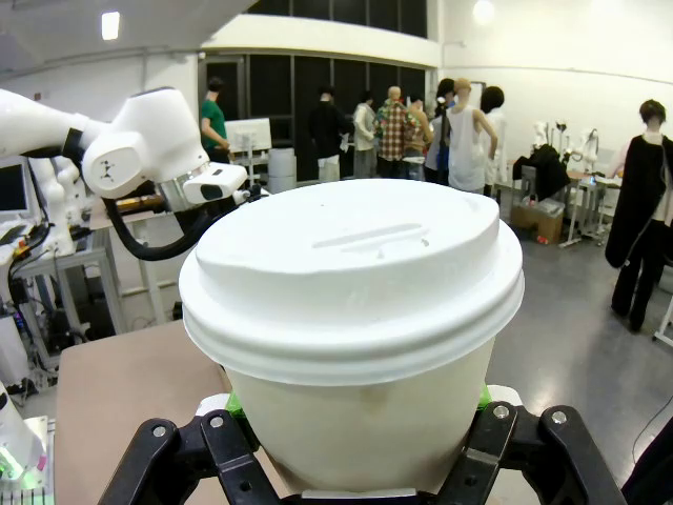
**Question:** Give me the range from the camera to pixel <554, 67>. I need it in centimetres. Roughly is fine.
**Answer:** Somewhere near 505 centimetres.

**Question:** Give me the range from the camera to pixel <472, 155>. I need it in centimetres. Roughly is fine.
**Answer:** Somewhere near 297 centimetres.

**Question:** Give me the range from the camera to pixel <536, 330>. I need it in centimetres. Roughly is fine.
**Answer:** Somewhere near 239 centimetres.

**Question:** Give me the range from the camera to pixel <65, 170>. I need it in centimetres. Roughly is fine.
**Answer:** Somewhere near 224 centimetres.

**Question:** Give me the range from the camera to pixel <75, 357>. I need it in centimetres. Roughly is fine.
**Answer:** Somewhere near 74 centimetres.

